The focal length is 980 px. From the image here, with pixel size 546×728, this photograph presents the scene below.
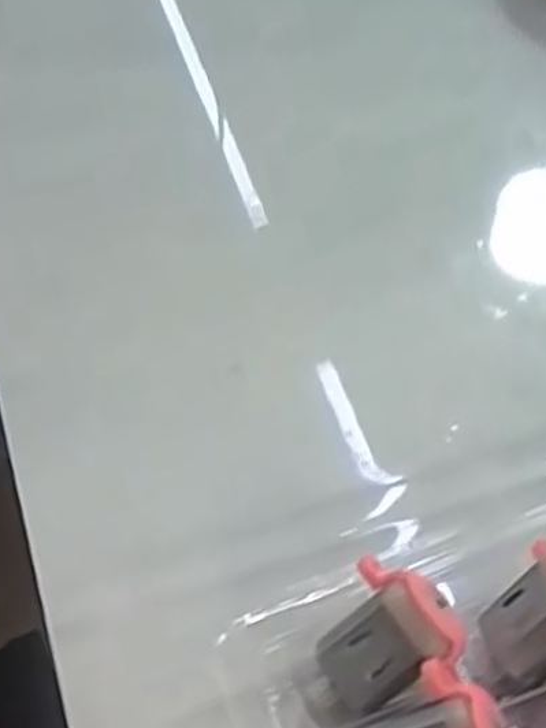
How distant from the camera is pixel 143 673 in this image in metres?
0.216

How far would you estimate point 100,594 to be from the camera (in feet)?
0.743

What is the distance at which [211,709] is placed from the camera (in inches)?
8.15

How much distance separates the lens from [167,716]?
8.18 inches

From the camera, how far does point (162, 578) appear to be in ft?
0.744

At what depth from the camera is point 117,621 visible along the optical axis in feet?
0.732

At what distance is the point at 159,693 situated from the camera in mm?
212

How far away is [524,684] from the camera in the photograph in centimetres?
19.4

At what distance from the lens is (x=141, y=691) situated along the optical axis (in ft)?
0.699
